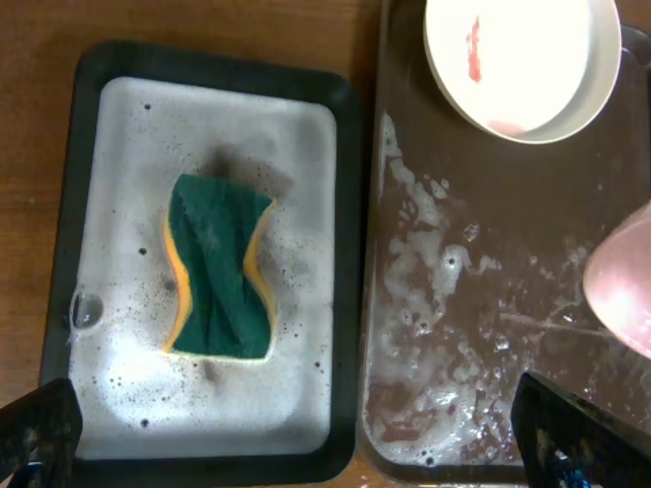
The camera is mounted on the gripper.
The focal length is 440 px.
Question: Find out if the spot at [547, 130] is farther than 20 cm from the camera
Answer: yes

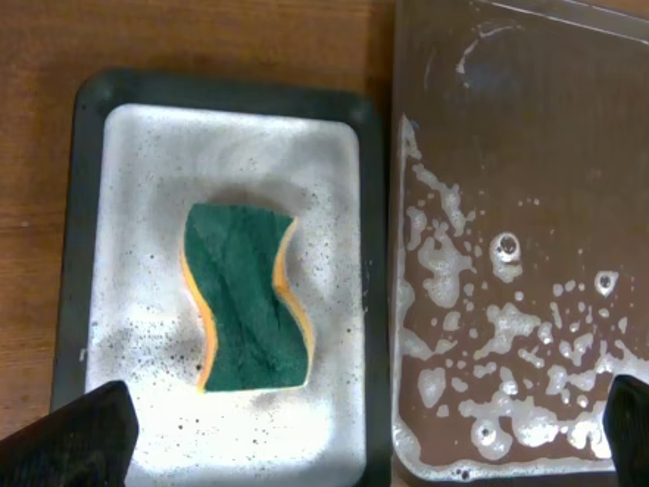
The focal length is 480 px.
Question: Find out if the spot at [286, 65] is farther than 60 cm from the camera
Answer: no

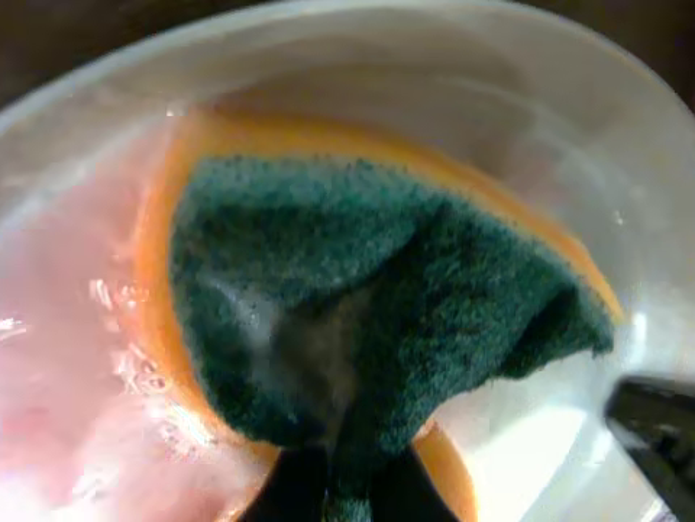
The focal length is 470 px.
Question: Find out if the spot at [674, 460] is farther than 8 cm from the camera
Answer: yes

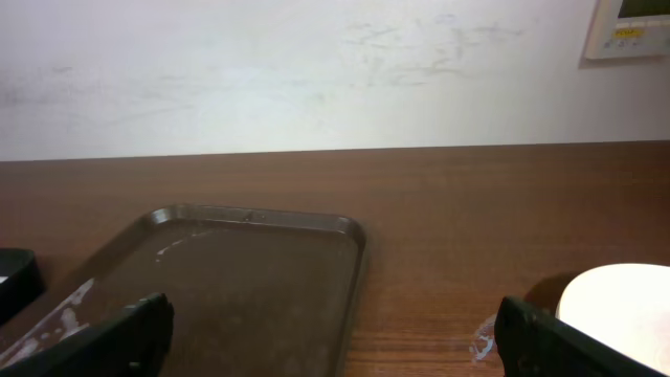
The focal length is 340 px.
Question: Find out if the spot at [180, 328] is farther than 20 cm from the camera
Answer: yes

